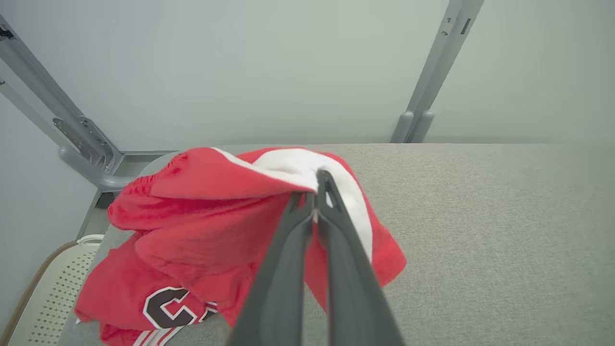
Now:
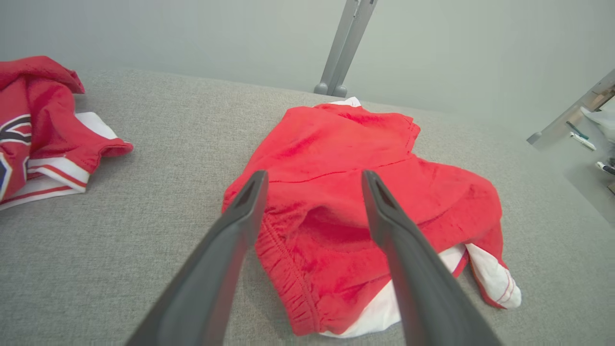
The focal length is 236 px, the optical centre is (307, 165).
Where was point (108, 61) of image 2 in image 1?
[225, 119]
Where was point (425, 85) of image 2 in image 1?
[529, 97]
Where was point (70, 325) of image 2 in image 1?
out of view
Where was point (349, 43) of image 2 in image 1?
[438, 72]
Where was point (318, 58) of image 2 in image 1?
[405, 90]
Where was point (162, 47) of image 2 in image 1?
[265, 104]
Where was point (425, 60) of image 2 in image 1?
[528, 73]
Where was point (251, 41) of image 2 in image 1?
[339, 87]
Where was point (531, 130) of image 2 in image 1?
out of view
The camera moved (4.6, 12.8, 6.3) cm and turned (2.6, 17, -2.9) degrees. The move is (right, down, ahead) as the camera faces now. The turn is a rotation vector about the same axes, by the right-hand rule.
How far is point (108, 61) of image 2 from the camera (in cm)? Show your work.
Match in image 1: (225, 119)
Lens distortion: too large to triangulate
Estimated depth ~ 55.4 cm
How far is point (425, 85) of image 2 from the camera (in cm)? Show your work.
Match in image 1: (529, 97)
Lens distortion: too large to triangulate
Estimated depth ~ 77.8 cm
